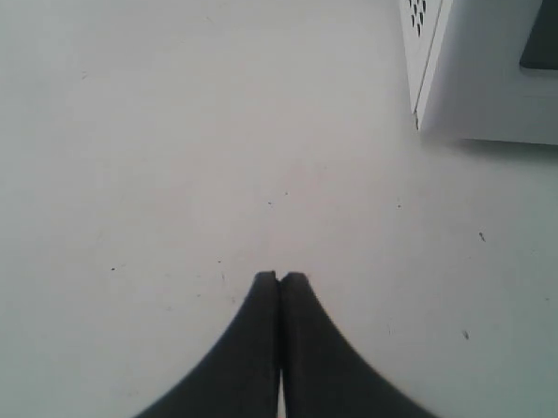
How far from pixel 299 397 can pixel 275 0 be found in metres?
0.58

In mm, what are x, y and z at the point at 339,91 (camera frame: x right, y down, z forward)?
(56, -110, 425)

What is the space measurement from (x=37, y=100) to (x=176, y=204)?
202 mm

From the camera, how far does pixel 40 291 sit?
27.8 cm

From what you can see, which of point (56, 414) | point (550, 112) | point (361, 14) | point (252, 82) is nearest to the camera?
point (56, 414)

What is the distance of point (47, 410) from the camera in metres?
0.23

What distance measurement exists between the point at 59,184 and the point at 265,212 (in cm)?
15.6

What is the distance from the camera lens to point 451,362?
0.801ft

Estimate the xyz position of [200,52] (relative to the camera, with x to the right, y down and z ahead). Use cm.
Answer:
(-8.3, -16.5, 48.1)

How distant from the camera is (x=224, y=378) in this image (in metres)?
0.07

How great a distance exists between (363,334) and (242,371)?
192 millimetres

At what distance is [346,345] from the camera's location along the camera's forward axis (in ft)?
0.27

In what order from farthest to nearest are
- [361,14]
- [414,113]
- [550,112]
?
[361,14] → [414,113] → [550,112]

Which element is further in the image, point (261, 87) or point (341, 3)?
point (341, 3)

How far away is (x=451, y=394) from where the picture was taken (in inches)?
9.18

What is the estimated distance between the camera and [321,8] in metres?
0.55

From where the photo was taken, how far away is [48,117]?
402 millimetres

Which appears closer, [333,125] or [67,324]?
[67,324]

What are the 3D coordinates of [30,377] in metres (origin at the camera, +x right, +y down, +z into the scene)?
(-0.128, 0.086, 0.244)

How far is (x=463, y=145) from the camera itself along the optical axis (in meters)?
0.37

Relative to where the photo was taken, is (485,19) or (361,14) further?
(361,14)

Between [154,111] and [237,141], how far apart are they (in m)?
0.09

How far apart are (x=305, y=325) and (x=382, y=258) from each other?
210 mm
